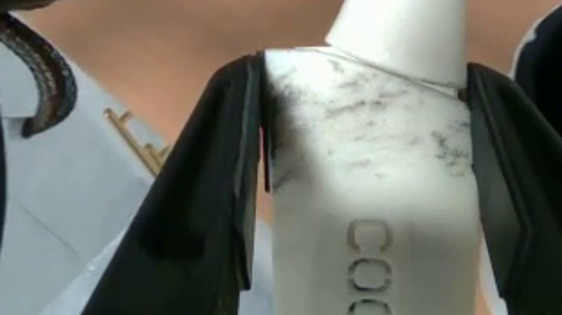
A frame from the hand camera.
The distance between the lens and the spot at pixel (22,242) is 123 centimetres.
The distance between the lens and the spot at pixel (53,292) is 137 centimetres.
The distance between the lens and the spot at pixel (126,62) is 66 centimetres.
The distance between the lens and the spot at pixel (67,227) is 129 centimetres.
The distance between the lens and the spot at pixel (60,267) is 134 centimetres.
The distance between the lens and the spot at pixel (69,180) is 123 centimetres.
